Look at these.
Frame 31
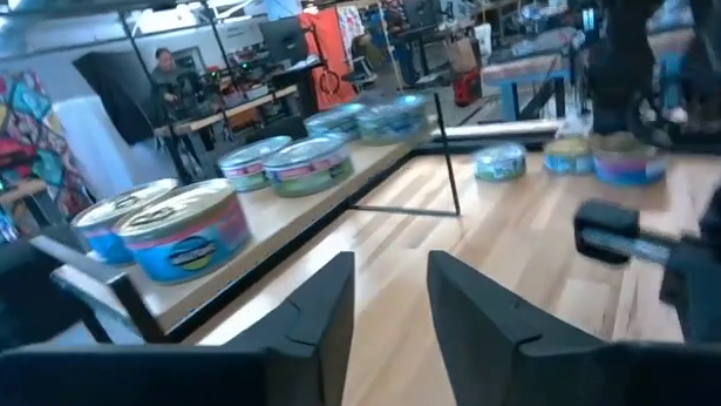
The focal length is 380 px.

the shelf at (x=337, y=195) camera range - 34.7 cm
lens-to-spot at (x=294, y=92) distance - 432.8 cm
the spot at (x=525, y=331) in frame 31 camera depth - 6.2 cm
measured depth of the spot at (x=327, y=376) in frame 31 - 6.4 cm
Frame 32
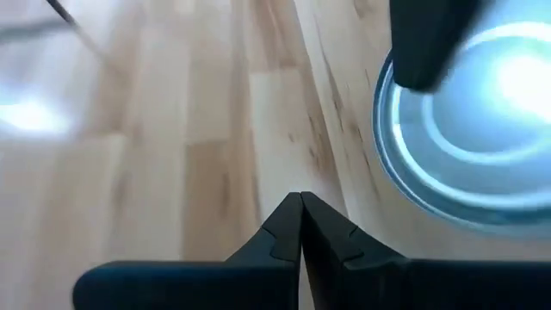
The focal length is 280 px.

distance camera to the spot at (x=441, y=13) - 8.7 cm
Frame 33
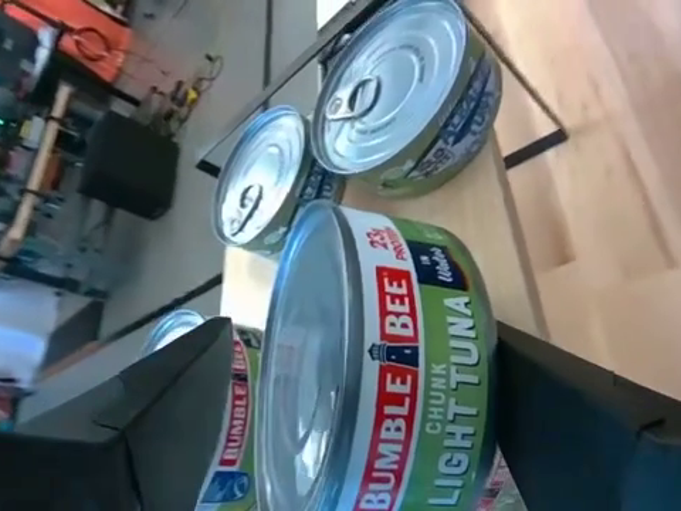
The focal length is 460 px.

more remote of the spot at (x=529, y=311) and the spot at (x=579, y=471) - The spot at (x=529, y=311)
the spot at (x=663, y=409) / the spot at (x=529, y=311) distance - 9.6 cm
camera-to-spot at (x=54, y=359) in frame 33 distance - 424.0 cm
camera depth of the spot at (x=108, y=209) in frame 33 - 373.1 cm
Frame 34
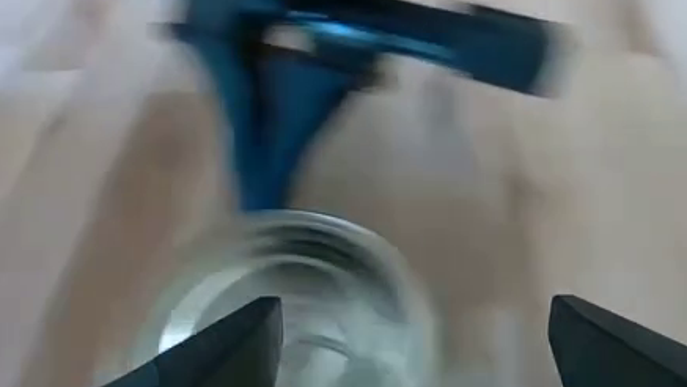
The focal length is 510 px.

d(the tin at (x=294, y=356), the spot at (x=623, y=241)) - 13.3 cm
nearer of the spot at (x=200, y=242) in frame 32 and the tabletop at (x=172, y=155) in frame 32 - The spot at (x=200, y=242) in frame 32
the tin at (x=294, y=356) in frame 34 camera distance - 17.0 cm
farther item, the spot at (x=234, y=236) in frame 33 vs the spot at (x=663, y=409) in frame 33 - The spot at (x=234, y=236) in frame 33
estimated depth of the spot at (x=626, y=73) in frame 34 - 25.1 cm
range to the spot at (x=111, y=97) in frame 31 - 315.2 cm
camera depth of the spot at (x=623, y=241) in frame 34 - 19.1 cm
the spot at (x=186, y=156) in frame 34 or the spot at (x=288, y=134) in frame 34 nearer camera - The spot at (x=288, y=134) in frame 34
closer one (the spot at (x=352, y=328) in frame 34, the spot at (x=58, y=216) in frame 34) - The spot at (x=352, y=328) in frame 34
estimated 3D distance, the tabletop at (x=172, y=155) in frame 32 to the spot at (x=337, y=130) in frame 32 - 10.2 cm
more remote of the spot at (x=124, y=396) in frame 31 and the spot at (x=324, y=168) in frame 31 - The spot at (x=324, y=168) in frame 31
